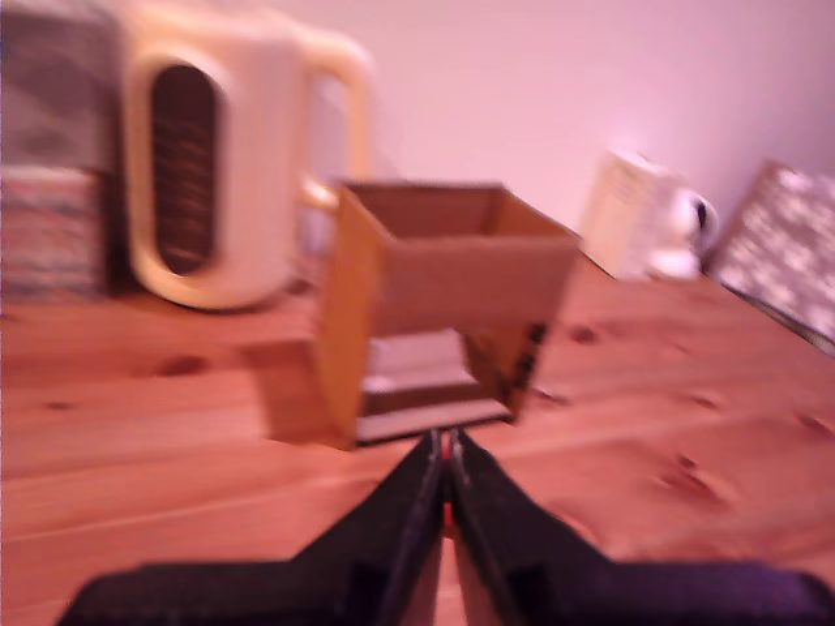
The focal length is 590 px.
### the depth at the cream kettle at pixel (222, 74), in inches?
17.7 in

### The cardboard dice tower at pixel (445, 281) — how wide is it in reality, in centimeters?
18.2 cm

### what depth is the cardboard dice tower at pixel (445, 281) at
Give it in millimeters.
393 mm

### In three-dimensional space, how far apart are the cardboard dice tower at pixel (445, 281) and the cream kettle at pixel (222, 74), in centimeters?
23.8 cm

